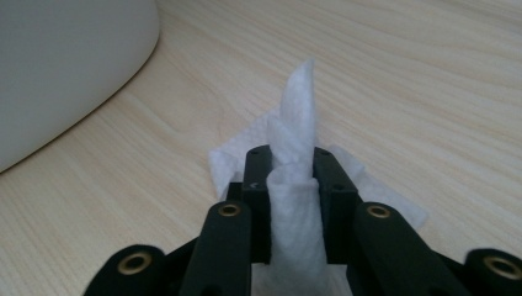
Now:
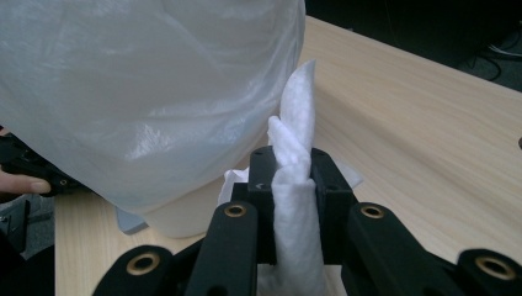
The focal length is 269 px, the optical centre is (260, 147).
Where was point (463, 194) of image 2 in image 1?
[460, 13]
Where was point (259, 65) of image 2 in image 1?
out of view
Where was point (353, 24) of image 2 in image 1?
out of view
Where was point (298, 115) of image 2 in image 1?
moved
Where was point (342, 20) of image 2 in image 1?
out of view
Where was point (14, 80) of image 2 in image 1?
out of view
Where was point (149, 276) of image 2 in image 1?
on the gripper
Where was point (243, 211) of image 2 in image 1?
on the gripper
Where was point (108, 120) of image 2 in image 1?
out of view
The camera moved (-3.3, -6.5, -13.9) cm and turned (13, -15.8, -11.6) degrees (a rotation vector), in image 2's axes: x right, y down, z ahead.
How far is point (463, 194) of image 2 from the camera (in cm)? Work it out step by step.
Same point in image 1: (460, 13)
Lens distortion: small
Without the rotation = (460, 13) rotated by (-13, 15.8, 11.6) degrees = (609, 113)
Disparity in x = 609 − 463 = 146 px
Pixels from centre = 609 − 260 = 349 px
Depth = (focal length × move right − pixels from centre × move ahead) / disparity = (269 × (-3.3) − 349 × (-13.9)) / 146 = (-887.7 − (-4851.1)) / 146 = 3963.4 / 146 = 27.1 cm
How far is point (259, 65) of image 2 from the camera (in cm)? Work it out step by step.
Same point in image 1: out of view, so can't triangulate
Depth ≈ 17.2 cm
